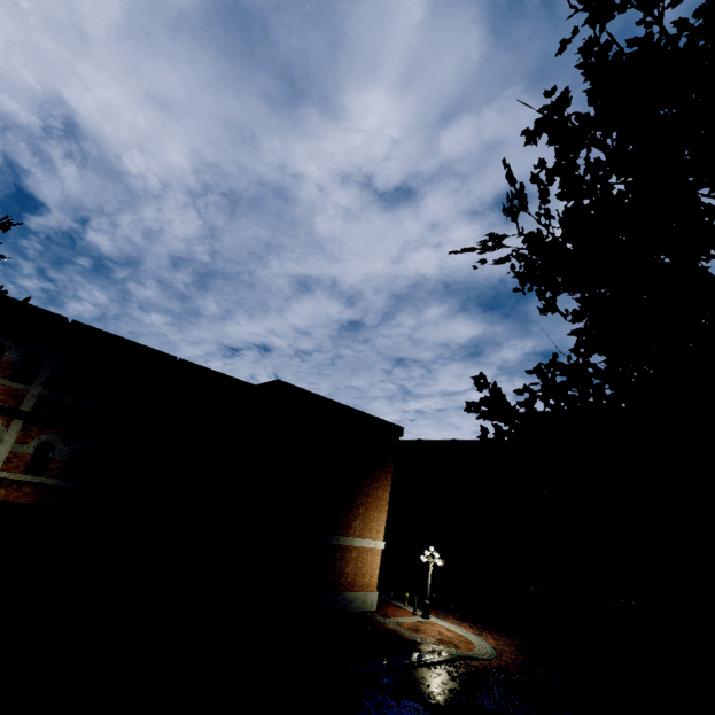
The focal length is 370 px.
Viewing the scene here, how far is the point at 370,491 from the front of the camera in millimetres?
21959

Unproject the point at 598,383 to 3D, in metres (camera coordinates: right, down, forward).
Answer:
(1.29, 0.14, 1.96)

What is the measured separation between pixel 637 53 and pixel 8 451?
1752 cm

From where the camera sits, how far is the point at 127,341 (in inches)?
577

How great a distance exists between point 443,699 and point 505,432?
14.6 meters

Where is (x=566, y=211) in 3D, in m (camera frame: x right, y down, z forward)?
(1.98, -1.38, 3.45)

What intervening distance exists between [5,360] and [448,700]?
18.8 meters

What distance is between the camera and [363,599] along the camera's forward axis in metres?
20.3

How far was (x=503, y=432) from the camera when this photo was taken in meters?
2.83

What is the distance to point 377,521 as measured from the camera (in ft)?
71.9

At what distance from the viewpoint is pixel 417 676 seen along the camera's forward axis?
13.7 m

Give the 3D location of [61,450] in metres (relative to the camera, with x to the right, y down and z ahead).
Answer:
(-10.51, 3.30, 13.13)

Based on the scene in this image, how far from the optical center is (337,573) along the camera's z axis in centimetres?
1964

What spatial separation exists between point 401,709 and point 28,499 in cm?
1376

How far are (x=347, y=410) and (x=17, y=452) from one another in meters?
14.1

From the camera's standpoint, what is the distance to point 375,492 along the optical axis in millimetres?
22223

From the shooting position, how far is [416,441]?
44823mm

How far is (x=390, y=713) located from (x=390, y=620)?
9.07 metres
